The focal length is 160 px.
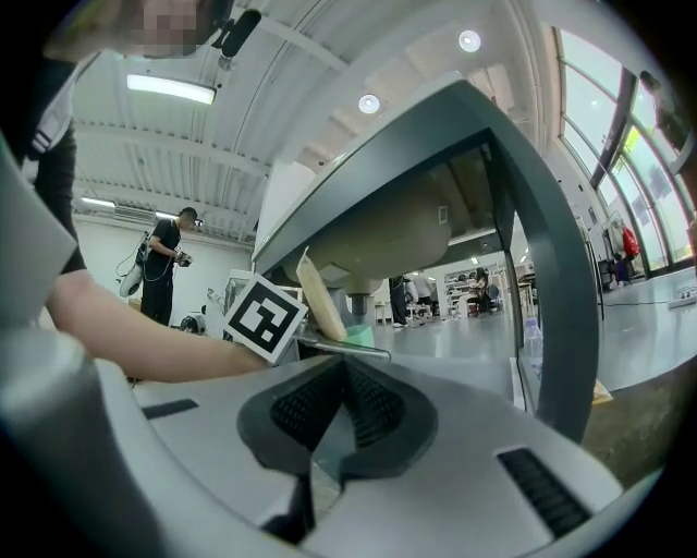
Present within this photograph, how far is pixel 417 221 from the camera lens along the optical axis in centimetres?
23.0

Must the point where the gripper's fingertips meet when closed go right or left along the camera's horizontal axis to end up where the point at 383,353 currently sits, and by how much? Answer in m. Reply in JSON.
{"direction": "right", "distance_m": 0.049}

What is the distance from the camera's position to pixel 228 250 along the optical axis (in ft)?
13.15

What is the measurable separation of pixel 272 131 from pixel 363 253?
8.569 feet

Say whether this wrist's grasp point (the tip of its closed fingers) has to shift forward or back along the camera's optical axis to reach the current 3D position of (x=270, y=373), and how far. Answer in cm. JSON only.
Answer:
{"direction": "back", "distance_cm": 3.1}

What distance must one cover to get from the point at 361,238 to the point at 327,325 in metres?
0.15

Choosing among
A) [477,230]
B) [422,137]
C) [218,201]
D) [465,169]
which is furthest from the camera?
[218,201]

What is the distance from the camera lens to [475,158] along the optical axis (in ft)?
0.56

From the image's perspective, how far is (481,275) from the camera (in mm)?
3625

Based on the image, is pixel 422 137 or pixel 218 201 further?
pixel 218 201

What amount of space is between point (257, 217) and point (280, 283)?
3.53 m

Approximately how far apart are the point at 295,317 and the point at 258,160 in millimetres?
3103

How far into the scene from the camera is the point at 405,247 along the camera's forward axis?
0.27 m

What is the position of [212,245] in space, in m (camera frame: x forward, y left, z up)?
(3.767, 3.751, 0.839)

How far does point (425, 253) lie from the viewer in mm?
279

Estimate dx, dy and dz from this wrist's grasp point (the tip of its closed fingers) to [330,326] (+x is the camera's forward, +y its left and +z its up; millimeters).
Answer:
(89, 15, -8)

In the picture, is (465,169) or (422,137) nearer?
(422,137)

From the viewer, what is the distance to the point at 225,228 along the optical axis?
3699 mm

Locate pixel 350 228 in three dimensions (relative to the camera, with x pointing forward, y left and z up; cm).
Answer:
(25.8, -0.2, 7.6)

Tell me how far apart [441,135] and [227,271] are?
5067 mm

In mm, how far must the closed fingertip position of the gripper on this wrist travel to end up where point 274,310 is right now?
79

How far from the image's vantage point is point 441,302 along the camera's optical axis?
5.43m

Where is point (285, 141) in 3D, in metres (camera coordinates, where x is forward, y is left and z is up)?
(1.767, 0.841, 1.810)

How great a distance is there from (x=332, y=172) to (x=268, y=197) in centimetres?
197.7

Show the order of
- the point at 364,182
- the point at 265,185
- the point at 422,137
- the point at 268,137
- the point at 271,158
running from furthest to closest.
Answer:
the point at 265,185, the point at 271,158, the point at 268,137, the point at 364,182, the point at 422,137

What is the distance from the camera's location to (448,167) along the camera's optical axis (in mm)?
199
